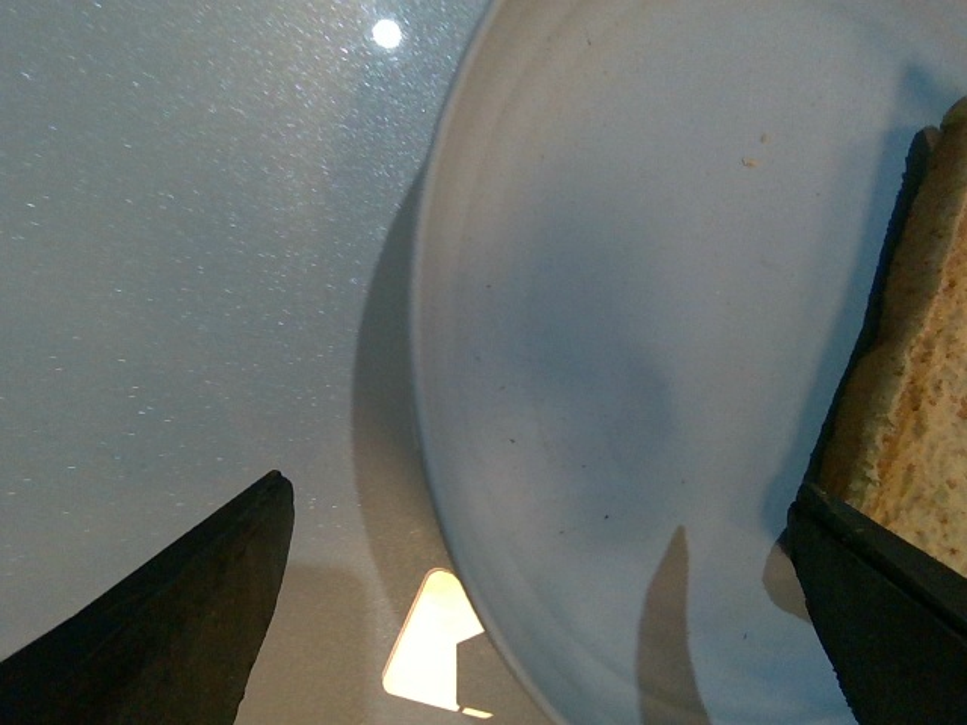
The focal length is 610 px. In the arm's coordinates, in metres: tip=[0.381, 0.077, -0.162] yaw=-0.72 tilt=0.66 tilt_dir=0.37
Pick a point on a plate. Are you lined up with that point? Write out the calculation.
Plate: pixel (606, 302)
Going straight down, the gripper lands at: (505, 487)
Offset right in the picture ≈ 0.022 m
Offset up in the picture ≈ 0.036 m
Picture right, in the arm's axes = (cos(yaw), sin(yaw)) = (cos(-0.72), sin(-0.72)) = (0.752, -0.659)
Picture up, in the arm's axes = (-sin(yaw), cos(yaw)) = (0.659, 0.752)
Move = offset right × picture right + offset up × picture up = 0.022 × (0.752, -0.659) + 0.036 × (0.659, 0.752) = (0.040, 0.013) m
Goal = tip + move = (0.381, 0.077) + (0.040, 0.013) = (0.421, 0.090) m
Distance to move = √(0.040² + 0.013²) = 0.042 m
Lined up (within 0.02 m)? 0.042 ≥ 0.02, so no
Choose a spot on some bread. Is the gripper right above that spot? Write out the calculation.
Bread: pixel (907, 422)
Going straight down, the gripper lands at: (505, 487)
Offset right in the picture ≈ 0.079 m
Offset up in the picture ≈ 0.013 m
Picture right, in the arm's axes = (cos(yaw), sin(yaw)) = (cos(-0.72), sin(-0.72)) = (0.752, -0.659)
Picture up, in the arm's axes = (-sin(yaw), cos(yaw)) = (0.659, 0.752)
Move = offset right × picture right + offset up × picture up = 0.079 × (0.752, -0.659) + 0.013 × (0.659, 0.752) = (0.068, -0.042) m
Goal = tip + move = (0.381, 0.077) + (0.068, -0.042) = (0.449, 0.035) m
Distance to move = √(0.068² + (-0.042)²) = 0.080 m
Lined up (within 0.02 m)? 0.080 ≥ 0.02, so no
